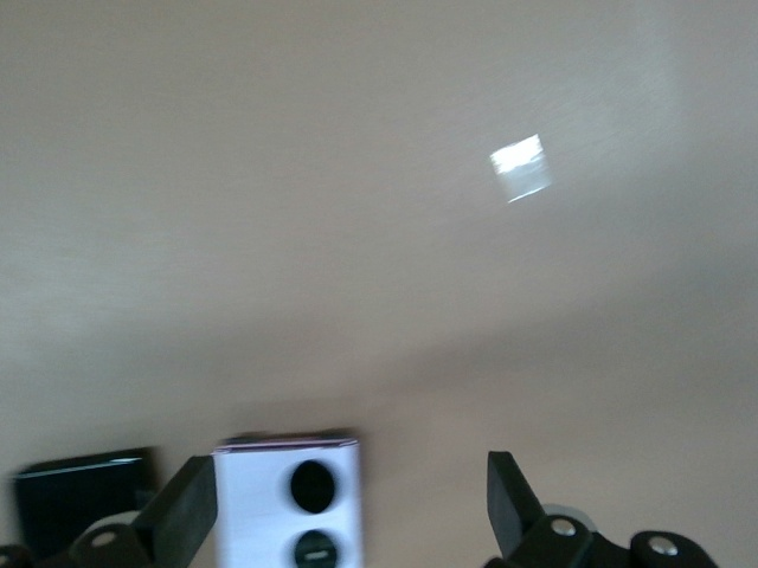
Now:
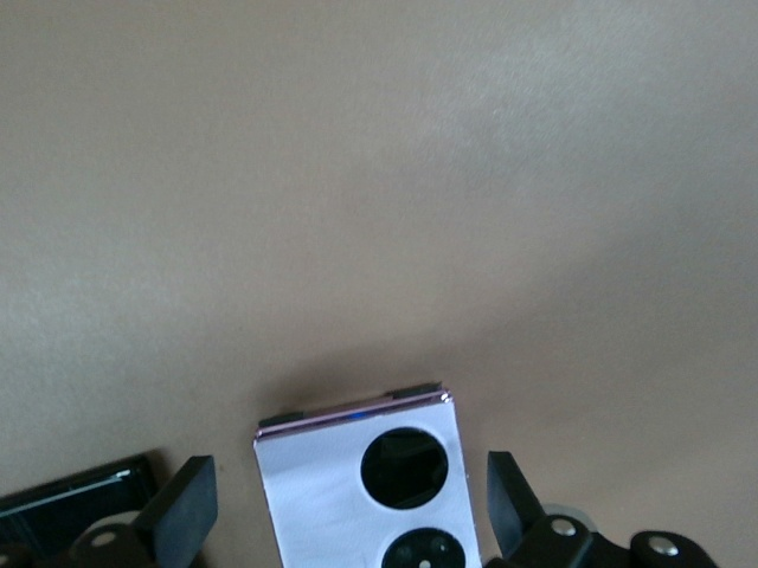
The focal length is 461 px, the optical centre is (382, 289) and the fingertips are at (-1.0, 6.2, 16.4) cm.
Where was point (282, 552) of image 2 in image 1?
[226, 529]
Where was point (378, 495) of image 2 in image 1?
[294, 502]
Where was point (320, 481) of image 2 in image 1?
[258, 487]
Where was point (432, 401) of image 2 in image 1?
[340, 445]
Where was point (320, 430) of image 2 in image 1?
[264, 452]
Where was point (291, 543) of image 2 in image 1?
[233, 525]
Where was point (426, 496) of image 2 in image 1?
[326, 508]
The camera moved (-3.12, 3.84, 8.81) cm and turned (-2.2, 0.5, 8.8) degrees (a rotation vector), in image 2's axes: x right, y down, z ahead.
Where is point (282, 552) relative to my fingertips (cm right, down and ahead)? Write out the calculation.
Same point in image 1: (226, 529)
Lens distortion: small, but the point shifts too little to triangulate reliably
Estimated depth ≈ 16.8 cm
Right of the camera = (x - centre x) × depth / focal length = (282 - 382) × 16.8 / 461 = -3.6 cm
Down from the camera = (y - centre y) × depth / focal length = (552 - 289) × 16.8 / 461 = 9.6 cm
Offset = (right, down, depth) - fingertips = (-3.6, 9.6, 16.8) - (-1.0, 6.2, 16.4) = (-2.6, 3.4, 0.4) cm
Is that point where the fingertips would close? no
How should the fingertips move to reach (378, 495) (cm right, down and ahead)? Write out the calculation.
Same point in image 1: (294, 502)
Lens distortion: small
Corrected for the turn = (294, 502) rotated by (2.2, -0.5, -8.8) degrees = (323, 492)
Parallax in x = 323 - 378 = -55 px
Pixels from centre = 323 - 382 = -59 px
Depth = (focal length × move right - pixels from centre × move ahead) / parallax = (461 × (-3.12) - (-59) × 8.81) / (-55) = (-1438.32 - (-519.79)) / (-55) = -918.53 / (-55) = 16.7 cm
Right of the camera = (x - centre x) × depth / focal length = (378 - 382) × 16.7 / 461 = -0.1 cm
Down from the camera = (y - centre y) × depth / focal length = (495 - 289) × 16.7 / 461 = 7.5 cm
Offset = (right, down, depth) - fingertips = (-0.1, 7.5, 16.7) - (-1.0, 6.2, 16.4) = (0.9, 1.3, 0.3) cm
Is that point where the fingertips would close? maybe
